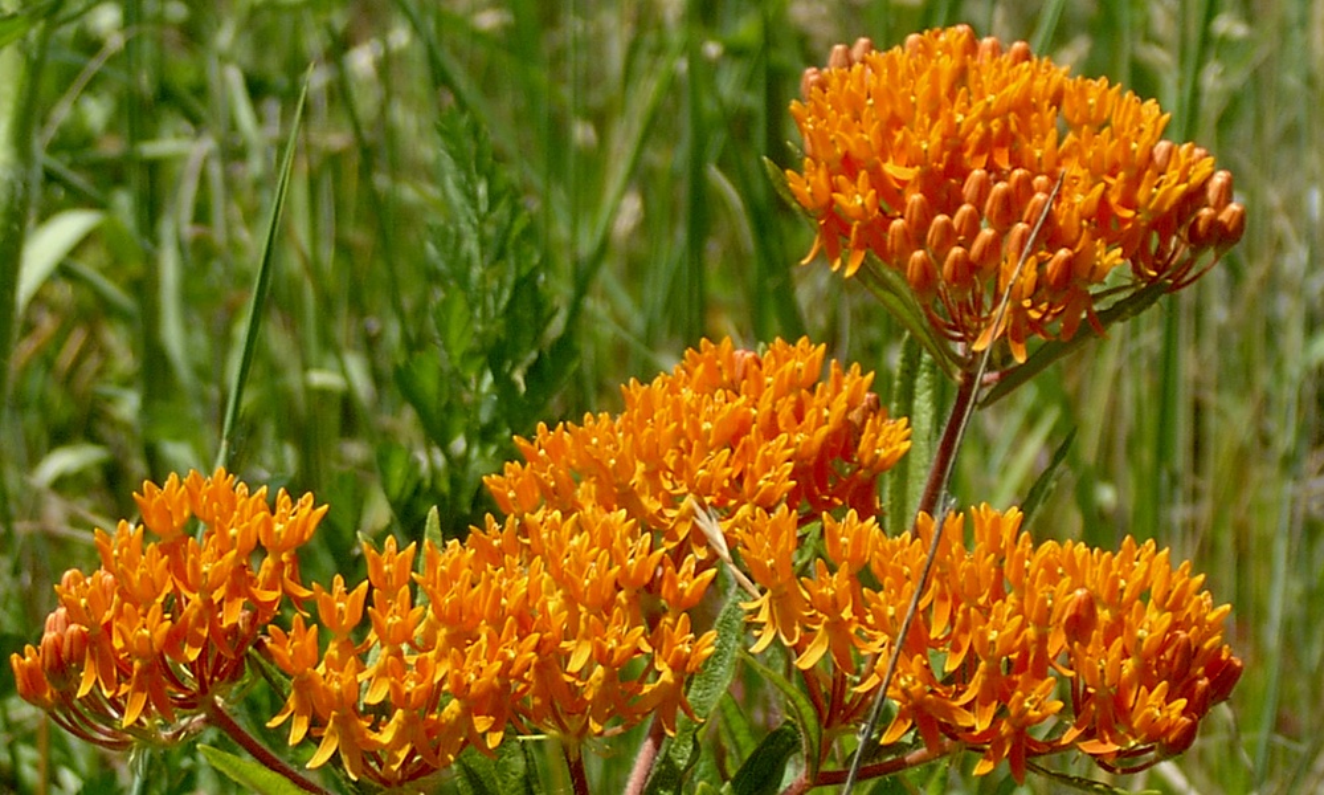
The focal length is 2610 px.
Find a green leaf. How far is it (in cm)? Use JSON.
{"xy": [264, 277], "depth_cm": 48.2}
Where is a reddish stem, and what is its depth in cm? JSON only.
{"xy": [949, 444], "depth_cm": 49.5}
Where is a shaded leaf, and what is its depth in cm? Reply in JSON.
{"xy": [796, 710], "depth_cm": 42.8}
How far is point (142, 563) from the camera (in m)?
0.420
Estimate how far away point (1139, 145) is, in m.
0.478
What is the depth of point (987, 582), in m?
0.420
